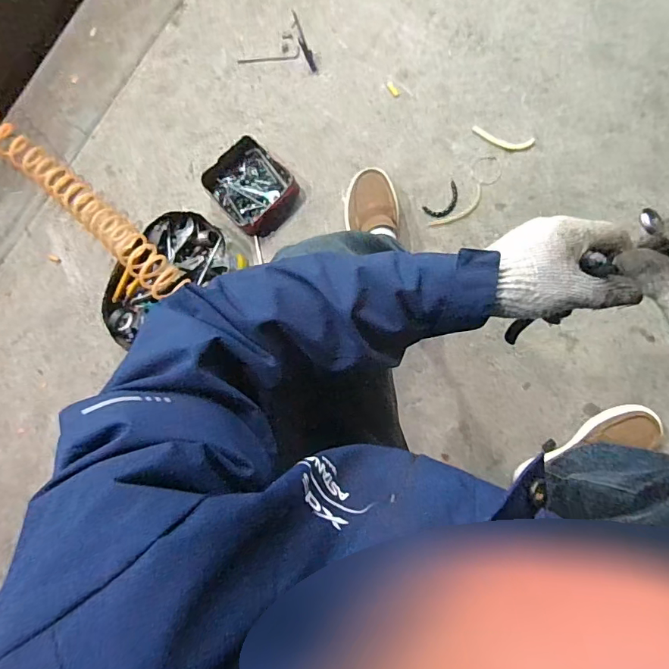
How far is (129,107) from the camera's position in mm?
1070

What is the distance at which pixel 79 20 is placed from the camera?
1134 millimetres

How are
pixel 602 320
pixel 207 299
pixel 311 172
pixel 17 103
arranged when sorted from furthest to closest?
1. pixel 17 103
2. pixel 311 172
3. pixel 602 320
4. pixel 207 299

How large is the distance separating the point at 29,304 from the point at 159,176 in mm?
417

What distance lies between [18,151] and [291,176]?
24.28 inches

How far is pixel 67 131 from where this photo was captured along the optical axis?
1075 millimetres

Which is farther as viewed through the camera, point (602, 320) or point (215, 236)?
point (215, 236)

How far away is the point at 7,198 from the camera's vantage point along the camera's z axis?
3.701 feet

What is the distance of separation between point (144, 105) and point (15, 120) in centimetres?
31.6

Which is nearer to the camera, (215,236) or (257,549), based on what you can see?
(257,549)

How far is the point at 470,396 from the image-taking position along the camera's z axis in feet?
2.957

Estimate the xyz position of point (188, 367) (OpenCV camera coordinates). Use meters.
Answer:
(-0.095, 0.021, 0.306)

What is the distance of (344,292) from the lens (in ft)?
1.231

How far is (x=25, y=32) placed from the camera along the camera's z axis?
1086 millimetres

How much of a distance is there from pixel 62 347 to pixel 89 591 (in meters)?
1.023

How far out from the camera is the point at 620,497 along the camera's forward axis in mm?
559

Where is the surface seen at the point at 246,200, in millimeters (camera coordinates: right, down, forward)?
(-185, -282, 982)

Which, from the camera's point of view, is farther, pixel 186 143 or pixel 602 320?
pixel 186 143

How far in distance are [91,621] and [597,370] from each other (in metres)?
0.909

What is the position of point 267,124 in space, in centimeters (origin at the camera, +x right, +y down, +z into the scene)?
(-14.4, -45.5, 100.9)

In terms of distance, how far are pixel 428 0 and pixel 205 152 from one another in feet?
1.872

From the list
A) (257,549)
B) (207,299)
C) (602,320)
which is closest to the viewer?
(257,549)

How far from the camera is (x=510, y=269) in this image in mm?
387
